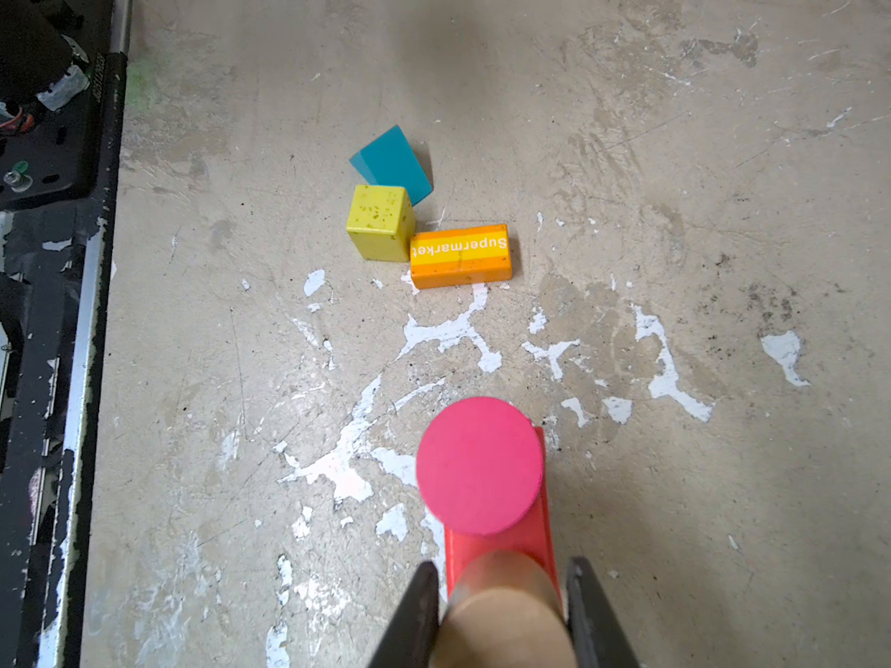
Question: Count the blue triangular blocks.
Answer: Just one.

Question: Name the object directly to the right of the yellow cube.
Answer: It is an orange block with the word "Supermarket" printed on it.

Question: How far ahead of your fingertips is the upright pink cylinder at (479, 465), counting only the way the gripper faces? In meters, please. Just the number.
Answer: 0.01

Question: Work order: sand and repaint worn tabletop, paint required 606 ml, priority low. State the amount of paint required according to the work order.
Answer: The work order calls for 606 ml of paint.

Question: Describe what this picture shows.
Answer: A gripper's view of a worn, scuffed surface with several colourful toy blocks on it, including a blue triangular one, a yellow cube, an orange one with lettering and a round pink-topped piece near the jaws.

